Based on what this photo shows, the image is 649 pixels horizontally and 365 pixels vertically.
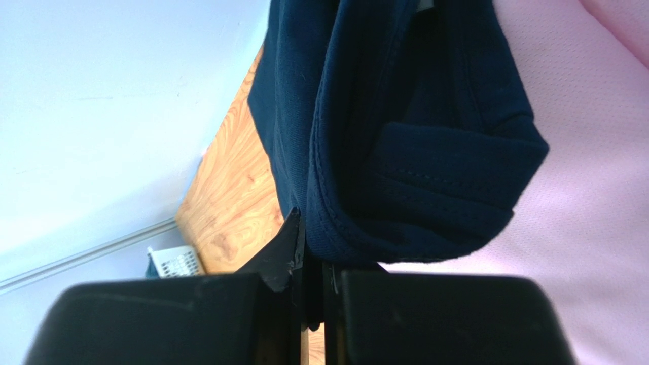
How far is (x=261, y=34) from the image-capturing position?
0.309 m

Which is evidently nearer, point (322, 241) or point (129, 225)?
point (322, 241)

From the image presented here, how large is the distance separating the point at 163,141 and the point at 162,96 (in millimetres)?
123

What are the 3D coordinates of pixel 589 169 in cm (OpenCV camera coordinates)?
(11.2, -0.5, 13.5)

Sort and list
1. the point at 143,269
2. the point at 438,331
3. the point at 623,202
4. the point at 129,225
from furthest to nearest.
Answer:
the point at 143,269 → the point at 129,225 → the point at 623,202 → the point at 438,331

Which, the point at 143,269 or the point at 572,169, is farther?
the point at 143,269

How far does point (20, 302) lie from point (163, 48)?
0.972 metres

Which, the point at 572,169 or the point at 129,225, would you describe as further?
the point at 129,225

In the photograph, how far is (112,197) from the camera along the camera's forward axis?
58.8cm

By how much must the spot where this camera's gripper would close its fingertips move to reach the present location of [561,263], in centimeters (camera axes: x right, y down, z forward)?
(11.7, 2.2, 0.6)

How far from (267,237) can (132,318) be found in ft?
1.401

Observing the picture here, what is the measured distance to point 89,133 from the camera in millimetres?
351

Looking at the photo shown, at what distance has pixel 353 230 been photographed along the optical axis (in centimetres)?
9.1

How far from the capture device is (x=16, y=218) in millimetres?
484

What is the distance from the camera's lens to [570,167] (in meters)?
0.140

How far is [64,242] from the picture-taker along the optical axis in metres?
0.744

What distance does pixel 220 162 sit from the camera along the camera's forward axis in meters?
0.506

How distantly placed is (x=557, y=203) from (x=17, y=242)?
2.654 feet

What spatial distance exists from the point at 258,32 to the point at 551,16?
243 mm

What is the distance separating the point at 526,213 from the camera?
0.530ft

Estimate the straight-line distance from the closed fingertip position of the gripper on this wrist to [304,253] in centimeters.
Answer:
5.3

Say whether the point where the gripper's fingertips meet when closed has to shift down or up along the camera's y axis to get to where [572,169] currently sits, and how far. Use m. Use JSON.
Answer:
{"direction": "up", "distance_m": 0.022}

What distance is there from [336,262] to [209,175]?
526 mm

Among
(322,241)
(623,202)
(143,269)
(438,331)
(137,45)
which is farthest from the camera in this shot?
(143,269)

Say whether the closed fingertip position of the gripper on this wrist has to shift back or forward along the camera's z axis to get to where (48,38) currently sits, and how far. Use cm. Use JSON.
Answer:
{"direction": "forward", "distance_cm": 7.0}

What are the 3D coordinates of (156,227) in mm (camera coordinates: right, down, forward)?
(-506, 142, 1005)

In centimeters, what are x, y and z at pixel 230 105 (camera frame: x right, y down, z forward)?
(-11.1, -9.4, 40.5)
